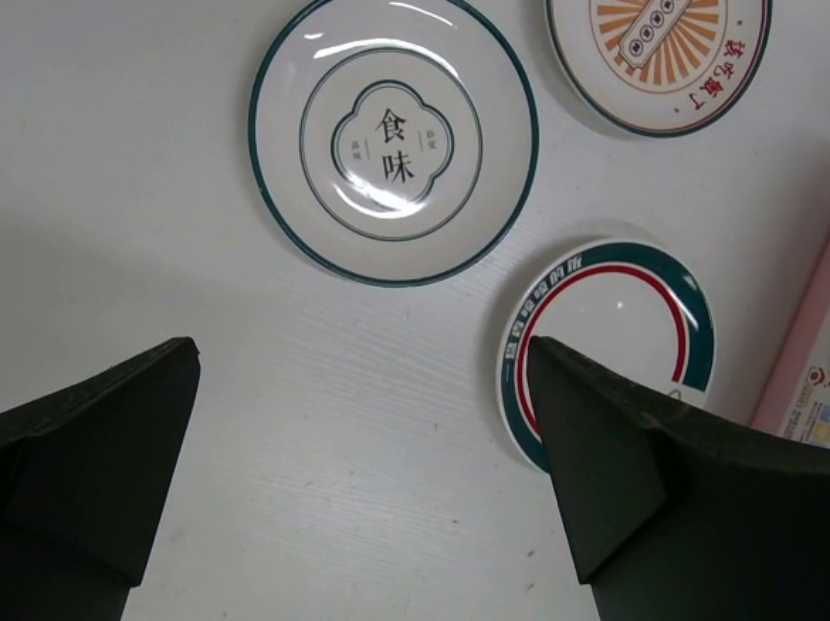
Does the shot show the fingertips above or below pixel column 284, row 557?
above
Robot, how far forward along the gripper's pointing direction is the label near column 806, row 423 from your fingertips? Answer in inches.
about 3.6 inches
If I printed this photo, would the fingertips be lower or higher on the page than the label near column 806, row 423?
higher
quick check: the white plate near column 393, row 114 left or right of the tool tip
right
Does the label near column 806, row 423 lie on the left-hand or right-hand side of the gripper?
right
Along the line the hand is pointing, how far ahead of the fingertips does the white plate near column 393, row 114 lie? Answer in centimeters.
about 21.7 centimeters
